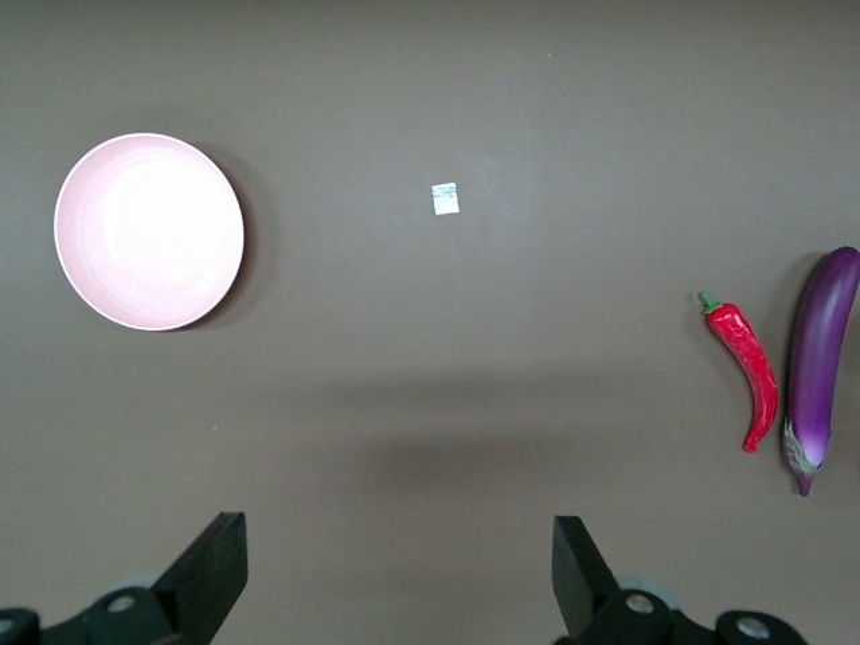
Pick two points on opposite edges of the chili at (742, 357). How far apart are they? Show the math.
True size: about 14.4 cm
Edges: (726, 302), (765, 434)
Size in pixels = sqrt((765 - 726)^2 + (434 - 302)^2) = 138 px
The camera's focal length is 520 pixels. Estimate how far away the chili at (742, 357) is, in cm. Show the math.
Distance = focal length * true size / size in pixels = 520 * 14.4 / 138 = 54.3 cm
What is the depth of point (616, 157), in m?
0.517
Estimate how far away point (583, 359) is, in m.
0.542
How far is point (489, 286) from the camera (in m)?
0.538
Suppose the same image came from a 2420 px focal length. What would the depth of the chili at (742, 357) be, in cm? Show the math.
Distance = focal length * true size / size in pixels = 2420 * 14.4 / 138 = 252.5 cm
